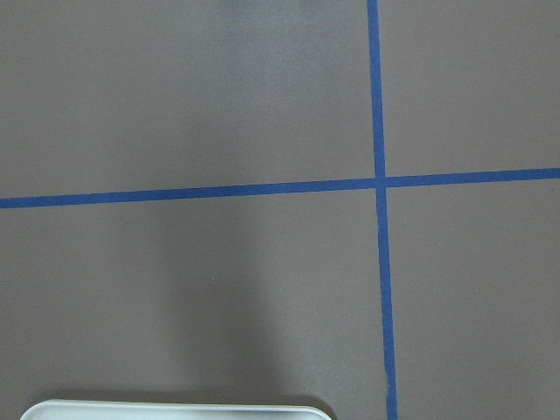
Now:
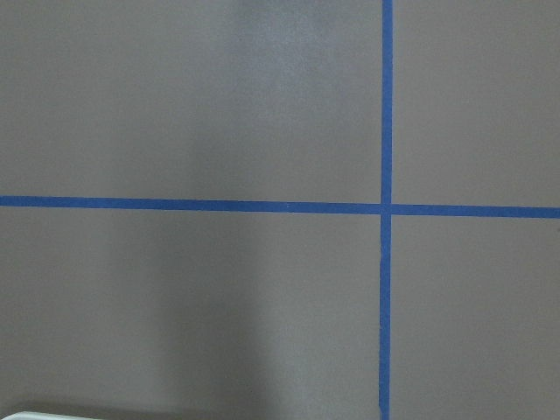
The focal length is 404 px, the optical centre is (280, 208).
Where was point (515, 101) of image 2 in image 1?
[407, 47]
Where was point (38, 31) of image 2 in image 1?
out of view
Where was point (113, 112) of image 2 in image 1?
[29, 123]
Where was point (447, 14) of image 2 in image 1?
out of view
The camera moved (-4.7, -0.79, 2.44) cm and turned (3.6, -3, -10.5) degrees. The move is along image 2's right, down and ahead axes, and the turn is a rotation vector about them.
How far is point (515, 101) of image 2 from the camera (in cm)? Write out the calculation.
In image 1: (407, 47)
Lens distortion: small
Corrected for the turn = (407, 47) rotated by (-3.6, 3, 10.5) degrees = (453, 100)
Disparity in x = 453 − 515 = -62 px
Pixels from centre = 453 − 280 = 173 px
Depth = (focal length × move right − pixels from centre × move ahead) / disparity = (404 × (-4.7) − 173 × 2.44) / (-62) = (-1898.8 − 422.12) / (-62) = -2320.92 / (-62) = 37.4 cm
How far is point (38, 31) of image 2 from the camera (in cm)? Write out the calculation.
In image 1: out of view, so can't triangulate
Depth ≈ 39.2 cm
